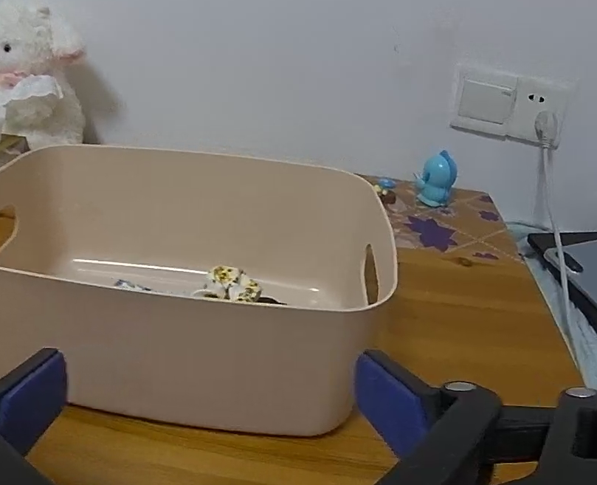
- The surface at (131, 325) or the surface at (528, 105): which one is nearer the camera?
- The surface at (131, 325)
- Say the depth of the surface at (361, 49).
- 69.0 centimeters
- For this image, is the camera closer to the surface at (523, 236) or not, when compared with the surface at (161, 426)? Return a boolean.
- False
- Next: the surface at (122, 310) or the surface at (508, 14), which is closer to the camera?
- The surface at (122, 310)
